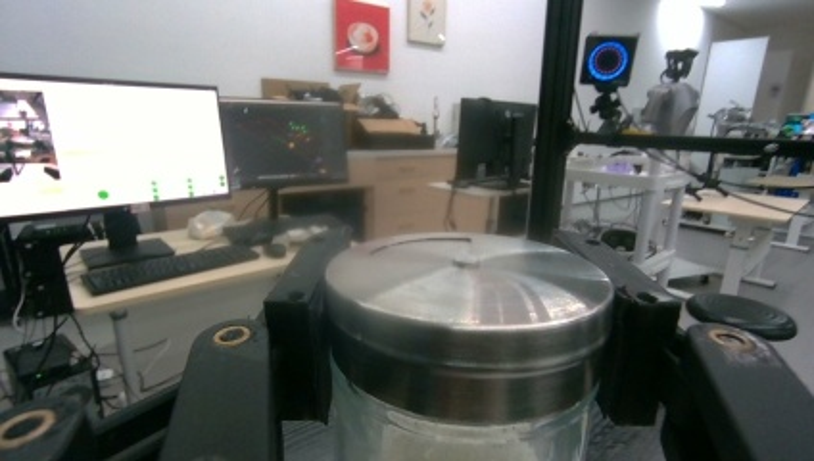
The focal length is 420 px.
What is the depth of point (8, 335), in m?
2.036
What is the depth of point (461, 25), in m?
3.511
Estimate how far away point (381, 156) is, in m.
2.811
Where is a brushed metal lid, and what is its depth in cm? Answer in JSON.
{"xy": [471, 312], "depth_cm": 6.8}
